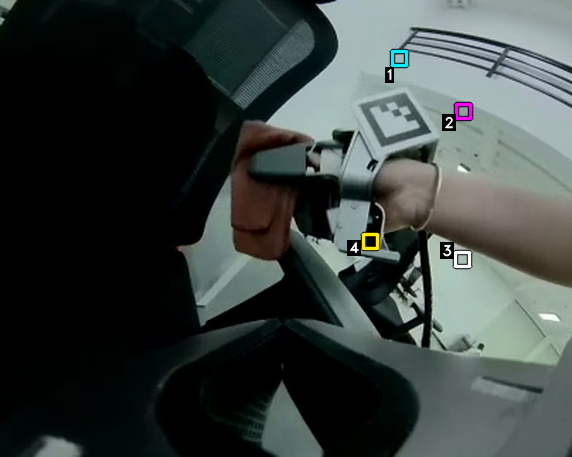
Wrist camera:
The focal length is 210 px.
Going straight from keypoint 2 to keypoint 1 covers 1.20 metres.
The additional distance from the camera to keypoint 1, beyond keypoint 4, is 2.03 metres.
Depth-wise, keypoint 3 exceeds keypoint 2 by 2.40 metres.
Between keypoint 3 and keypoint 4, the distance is 5.60 metres.
